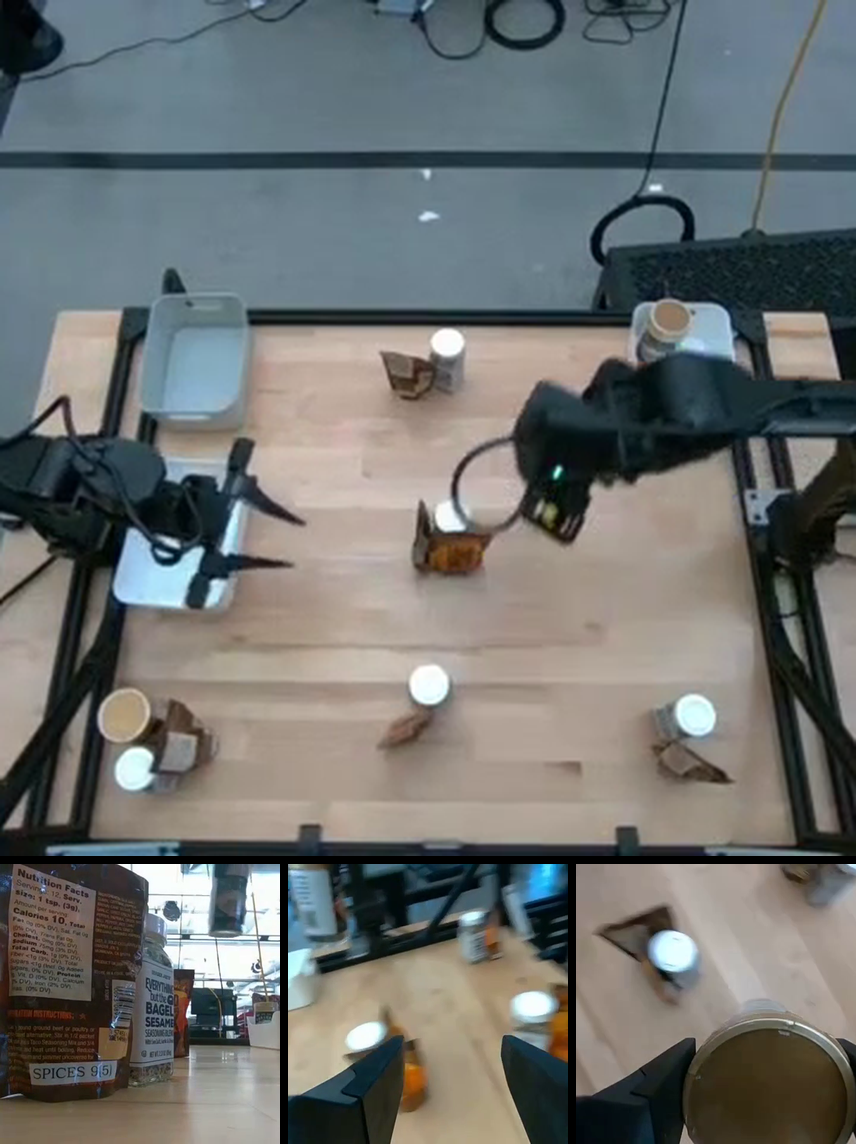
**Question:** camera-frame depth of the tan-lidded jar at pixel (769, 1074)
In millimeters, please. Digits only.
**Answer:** 78

